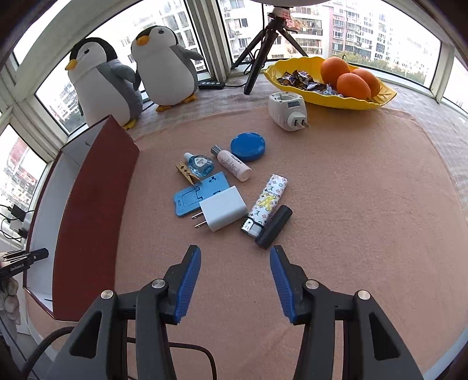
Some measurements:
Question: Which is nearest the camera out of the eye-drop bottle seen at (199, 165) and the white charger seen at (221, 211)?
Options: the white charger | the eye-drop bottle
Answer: the white charger

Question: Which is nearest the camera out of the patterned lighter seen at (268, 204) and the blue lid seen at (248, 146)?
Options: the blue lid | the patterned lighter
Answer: the patterned lighter

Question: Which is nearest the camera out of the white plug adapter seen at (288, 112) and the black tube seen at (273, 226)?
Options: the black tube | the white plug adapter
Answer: the black tube

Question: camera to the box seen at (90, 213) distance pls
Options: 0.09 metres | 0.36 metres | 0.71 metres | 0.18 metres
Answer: 0.18 metres

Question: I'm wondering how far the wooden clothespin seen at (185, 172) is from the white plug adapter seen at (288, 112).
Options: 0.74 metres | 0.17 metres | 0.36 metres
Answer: 0.17 metres

